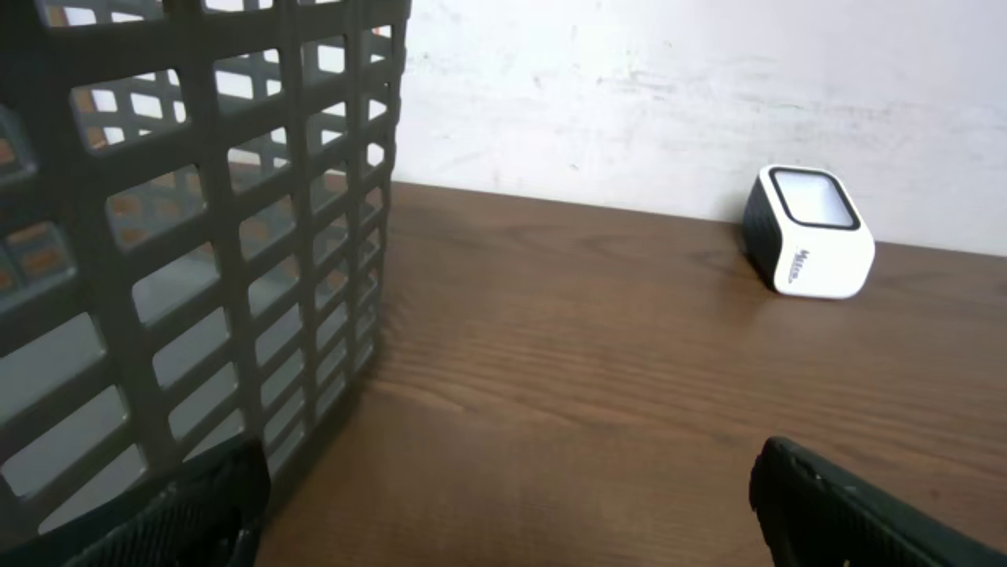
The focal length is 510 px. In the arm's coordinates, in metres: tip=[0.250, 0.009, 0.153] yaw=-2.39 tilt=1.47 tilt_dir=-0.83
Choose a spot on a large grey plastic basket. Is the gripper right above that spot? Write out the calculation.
Large grey plastic basket: at (197, 118)
Going straight down, the gripper lands: below the picture
Error right in the picture: about -0.078 m
Error up in the picture: about 0.061 m
Picture right, in the arm's axes = (cos(yaw), sin(yaw)) = (cos(-2.39), sin(-2.39)) = (-0.731, -0.683)
Picture up, in the arm's axes = (-sin(yaw), cos(yaw)) = (0.683, -0.731)
Move = error right * picture right + error up * picture up = -0.078 * (-0.731, -0.683) + 0.061 * (0.683, -0.731) = (0.099, 0.009) m
Goal = tip + move = (0.250, 0.009) + (0.099, 0.009) = (0.349, 0.018) m
Distance to move = sqrt(0.099^2 + 0.009^2) = 0.099 m
Lined up (within 0.02 m)? 0.099 >= 0.02, so no
